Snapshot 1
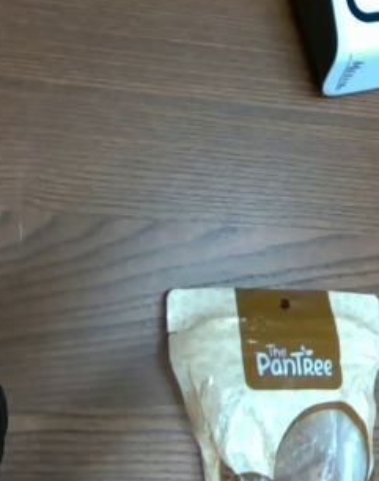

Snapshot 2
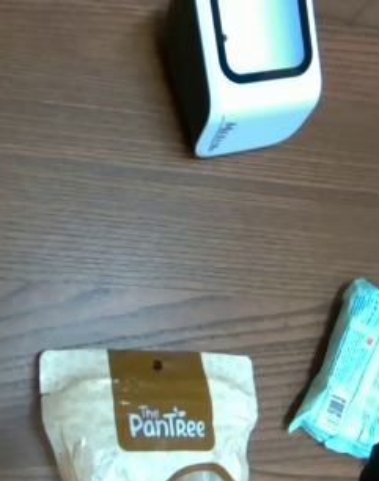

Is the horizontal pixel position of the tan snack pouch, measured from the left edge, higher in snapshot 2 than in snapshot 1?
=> no
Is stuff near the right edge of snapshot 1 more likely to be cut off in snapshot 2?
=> no
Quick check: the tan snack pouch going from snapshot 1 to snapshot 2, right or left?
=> left
